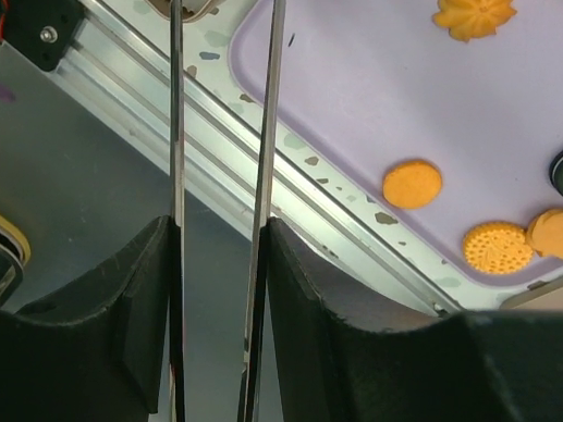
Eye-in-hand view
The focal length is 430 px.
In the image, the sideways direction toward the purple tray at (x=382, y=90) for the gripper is right.
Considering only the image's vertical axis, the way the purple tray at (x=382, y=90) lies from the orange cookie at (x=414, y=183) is up.
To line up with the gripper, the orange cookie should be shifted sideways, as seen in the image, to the left.
